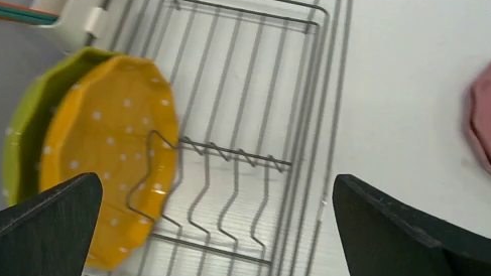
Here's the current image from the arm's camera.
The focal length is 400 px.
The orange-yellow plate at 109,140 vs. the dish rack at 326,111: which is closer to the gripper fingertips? the orange-yellow plate
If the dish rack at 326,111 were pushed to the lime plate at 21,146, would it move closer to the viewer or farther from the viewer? closer
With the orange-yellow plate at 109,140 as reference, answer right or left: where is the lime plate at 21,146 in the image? left
